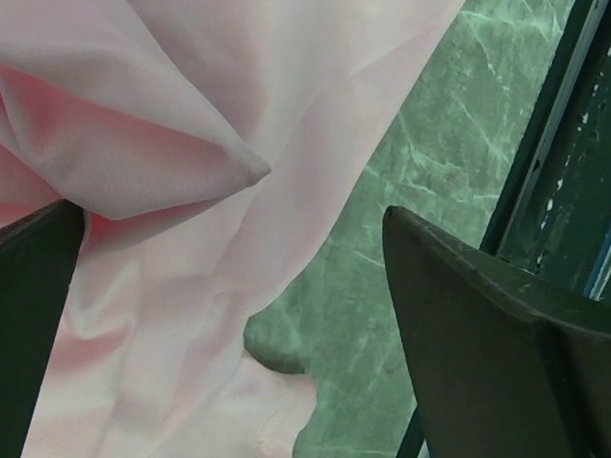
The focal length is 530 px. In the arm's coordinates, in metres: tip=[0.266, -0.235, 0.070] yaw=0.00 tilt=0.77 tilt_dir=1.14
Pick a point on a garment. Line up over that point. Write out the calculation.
Garment: at (170, 30)
Going straight down, the gripper lands at: (218, 205)
Offset right in the image ≈ -0.006 m
Offset up in the image ≈ 0.052 m
Image right, in the arm's axes = (cos(yaw), sin(yaw)) = (cos(0.00), sin(0.00)) = (1.000, 0.000)
Image up, in the arm's axes = (-sin(yaw), cos(yaw)) = (0.000, 1.000)
Move = offset right × image right + offset up × image up = -0.006 × (1.000, 0.000) + 0.052 × (0.000, 1.000) = (-0.006, 0.052) m
Goal = tip + move = (0.266, -0.235) + (-0.006, 0.052) = (0.260, -0.183) m
Length of the move = √((-0.006)² + 0.052²) = 0.052 m
Lined up before the move (within 0.02 m)? 0.052 ≥ 0.02, so no
